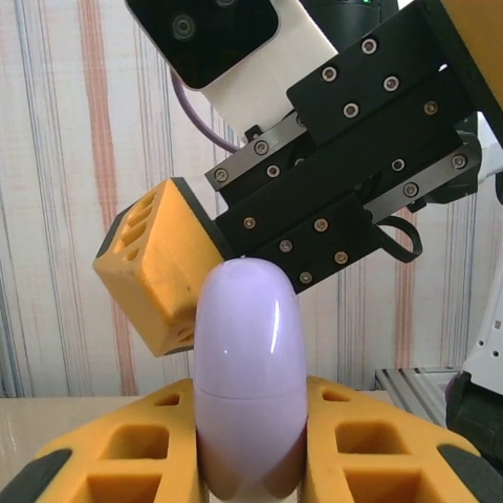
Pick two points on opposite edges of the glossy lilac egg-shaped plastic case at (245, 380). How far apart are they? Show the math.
True span ~ 1.9 cm
Opposite edges: (194, 383), (306, 377)
Apparent span = sqrt((306 - 194)**2 + (383 - 377)**2) = 112 px
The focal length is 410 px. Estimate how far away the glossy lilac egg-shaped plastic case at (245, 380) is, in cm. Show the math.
Distance from the camera = focal length * true span / apparent span = 410 * 1.9 / 112 = 7.0 cm
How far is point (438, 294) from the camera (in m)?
0.740
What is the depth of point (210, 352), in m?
0.068
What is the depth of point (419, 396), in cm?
67.4
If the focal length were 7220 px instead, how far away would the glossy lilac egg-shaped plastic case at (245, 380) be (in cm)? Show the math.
Distance from the camera = focal length * true span / apparent span = 7220 * 1.9 / 112 = 122.5 cm
